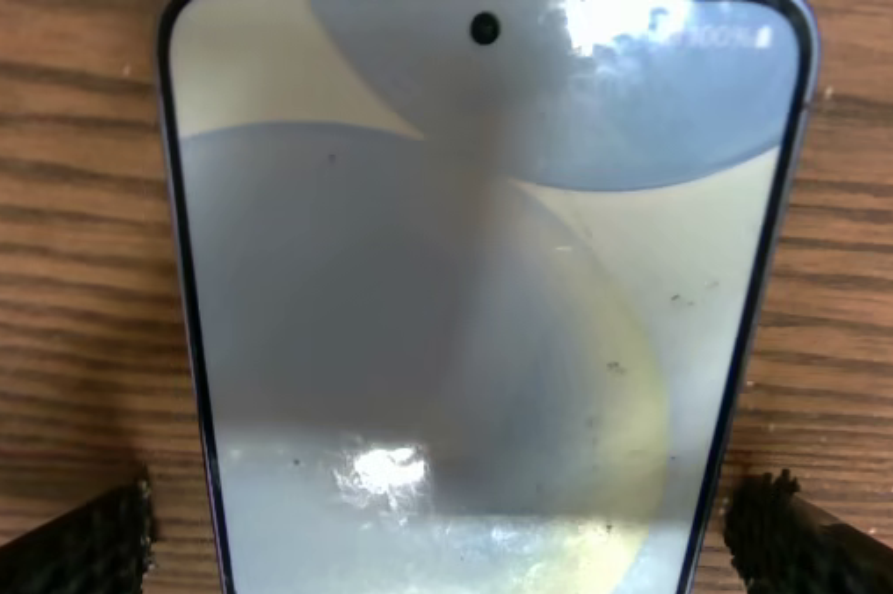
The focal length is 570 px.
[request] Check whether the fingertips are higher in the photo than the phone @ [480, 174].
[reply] no
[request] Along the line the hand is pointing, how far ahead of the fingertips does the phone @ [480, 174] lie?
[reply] 0.6 cm
